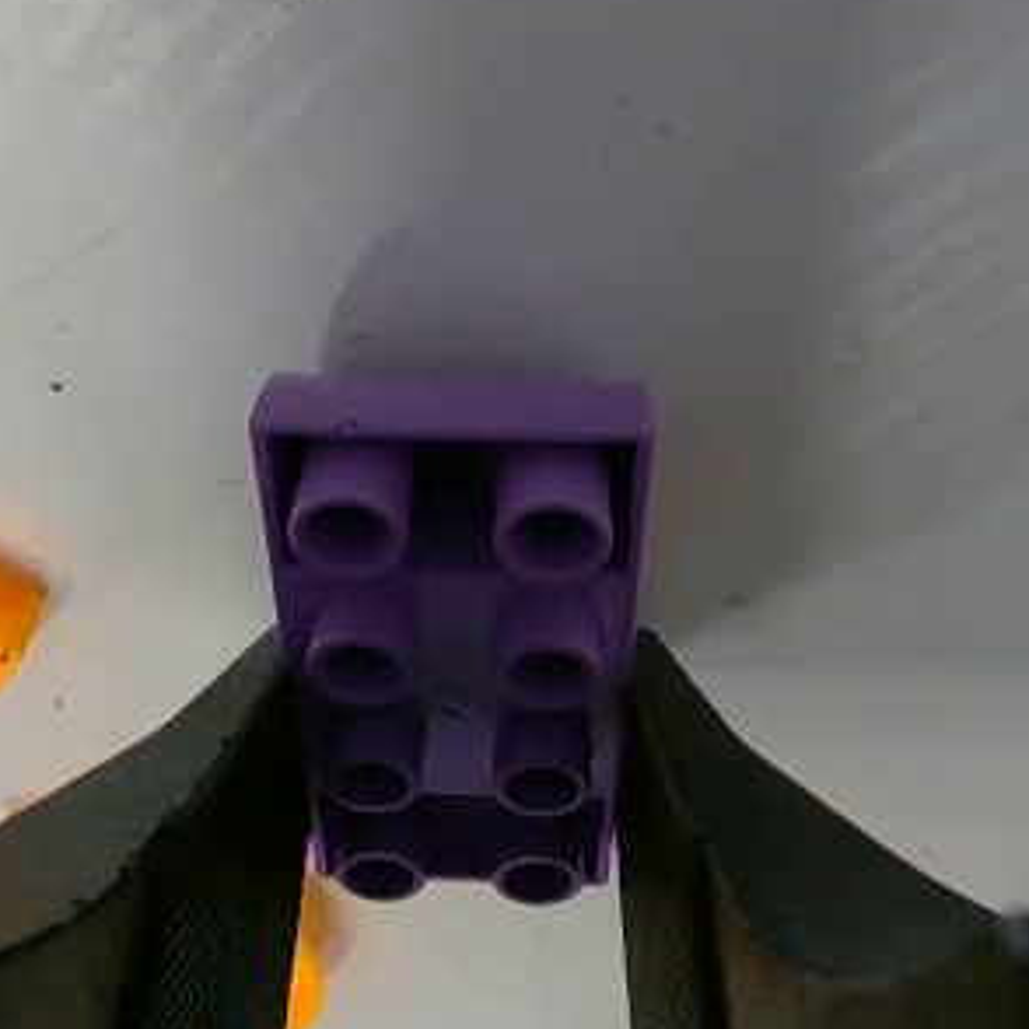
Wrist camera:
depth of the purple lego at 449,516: 4.6 in
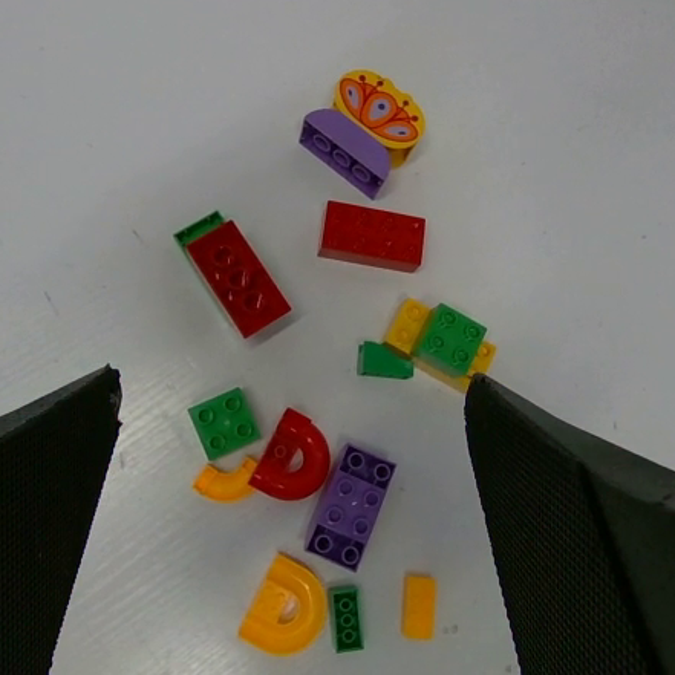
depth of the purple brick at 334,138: 14.6 in
